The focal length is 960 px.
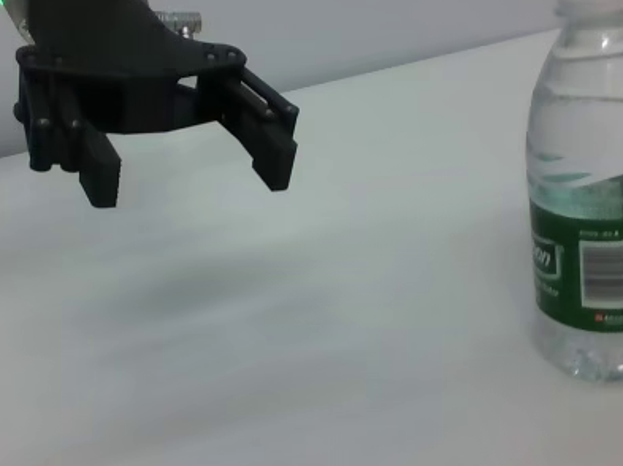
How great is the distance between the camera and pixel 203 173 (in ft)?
2.36

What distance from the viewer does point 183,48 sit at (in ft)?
1.29

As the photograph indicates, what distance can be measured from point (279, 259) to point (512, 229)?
13.9 cm

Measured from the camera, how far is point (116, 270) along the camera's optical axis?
1.949ft

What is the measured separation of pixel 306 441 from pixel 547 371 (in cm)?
11.4

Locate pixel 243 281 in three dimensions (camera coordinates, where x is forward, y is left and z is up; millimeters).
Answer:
(557, 40, -28)

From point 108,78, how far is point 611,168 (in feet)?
0.66

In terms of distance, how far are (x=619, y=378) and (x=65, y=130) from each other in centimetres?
25.8

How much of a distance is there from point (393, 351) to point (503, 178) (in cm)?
20.7

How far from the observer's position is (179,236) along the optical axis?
0.62 m

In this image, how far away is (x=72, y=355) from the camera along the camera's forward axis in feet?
1.67

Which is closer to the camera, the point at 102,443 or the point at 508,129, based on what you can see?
the point at 102,443

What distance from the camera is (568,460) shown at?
0.39 m

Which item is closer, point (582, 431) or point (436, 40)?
point (582, 431)

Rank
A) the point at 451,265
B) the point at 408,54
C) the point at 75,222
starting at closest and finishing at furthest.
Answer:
1. the point at 451,265
2. the point at 75,222
3. the point at 408,54

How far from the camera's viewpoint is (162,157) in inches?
29.88

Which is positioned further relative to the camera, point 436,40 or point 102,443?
point 436,40

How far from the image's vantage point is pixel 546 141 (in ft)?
1.31

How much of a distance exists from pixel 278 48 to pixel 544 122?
0.49 meters

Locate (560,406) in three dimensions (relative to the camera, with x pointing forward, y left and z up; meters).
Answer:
(0.421, -0.107, -0.074)

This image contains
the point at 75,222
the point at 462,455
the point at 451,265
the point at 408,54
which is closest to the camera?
the point at 462,455

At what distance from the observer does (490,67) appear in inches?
33.25

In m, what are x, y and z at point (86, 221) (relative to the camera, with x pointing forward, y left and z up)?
(0.667, 0.157, 0.008)
